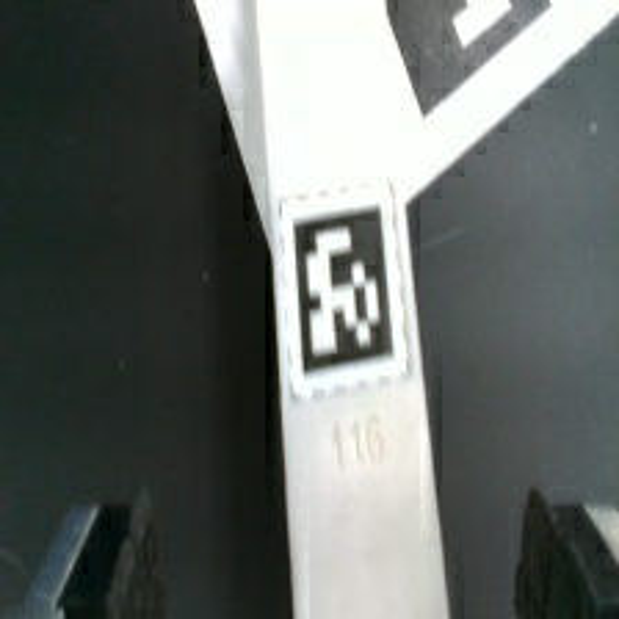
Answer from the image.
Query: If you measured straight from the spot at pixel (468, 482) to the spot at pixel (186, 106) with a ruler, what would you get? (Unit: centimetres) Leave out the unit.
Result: 10.0
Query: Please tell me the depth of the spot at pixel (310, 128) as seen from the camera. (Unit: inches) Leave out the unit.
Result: 3.9
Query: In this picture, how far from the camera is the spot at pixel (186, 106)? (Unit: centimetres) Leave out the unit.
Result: 13.0
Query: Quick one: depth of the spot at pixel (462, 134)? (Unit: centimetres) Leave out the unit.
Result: 13.0
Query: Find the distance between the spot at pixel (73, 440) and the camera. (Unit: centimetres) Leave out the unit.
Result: 11.7
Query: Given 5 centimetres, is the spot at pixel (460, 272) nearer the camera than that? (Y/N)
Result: N.
